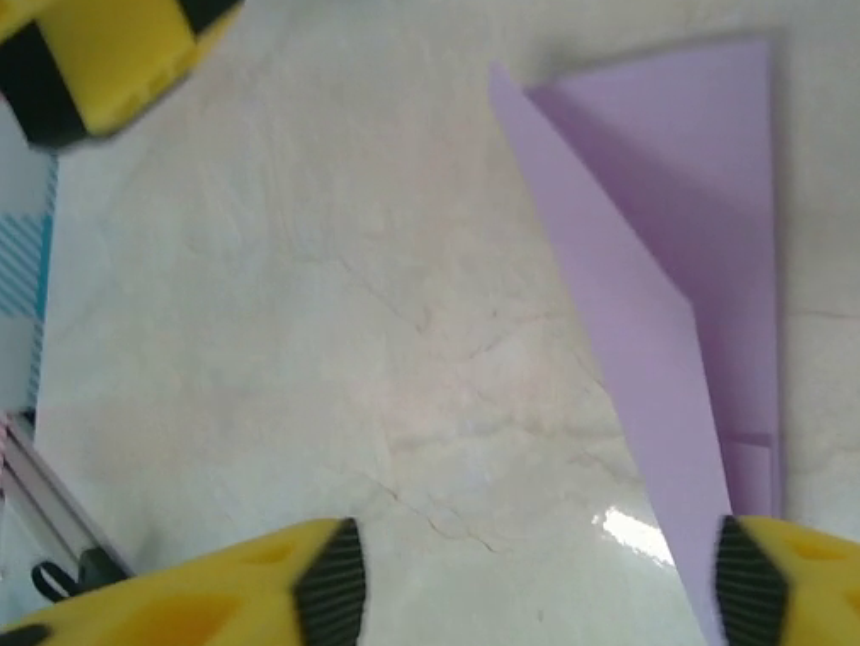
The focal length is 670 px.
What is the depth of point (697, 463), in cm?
18.5
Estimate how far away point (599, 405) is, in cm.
20.5
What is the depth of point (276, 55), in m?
0.318
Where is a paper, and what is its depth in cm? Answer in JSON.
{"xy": [645, 157], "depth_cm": 19.5}
